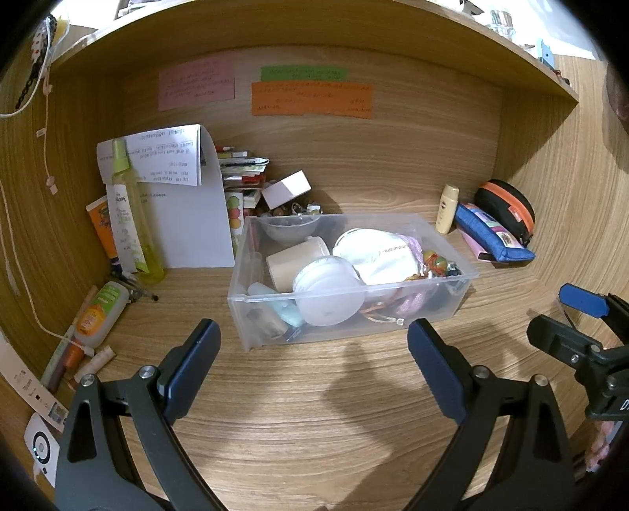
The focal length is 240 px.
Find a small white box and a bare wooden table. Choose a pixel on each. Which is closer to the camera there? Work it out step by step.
Small white box: pixel (287, 189), depth ≈ 35.7 cm
Bare wooden table: pixel (315, 413), depth ≈ 17.6 cm
Depths: 17.6 < 35.7
Answer: bare wooden table
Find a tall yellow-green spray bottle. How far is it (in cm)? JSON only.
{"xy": [130, 212], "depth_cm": 24.7}
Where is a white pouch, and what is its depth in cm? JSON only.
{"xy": [383, 256], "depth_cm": 22.5}
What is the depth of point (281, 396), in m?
0.189
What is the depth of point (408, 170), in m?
0.429
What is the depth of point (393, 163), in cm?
42.0
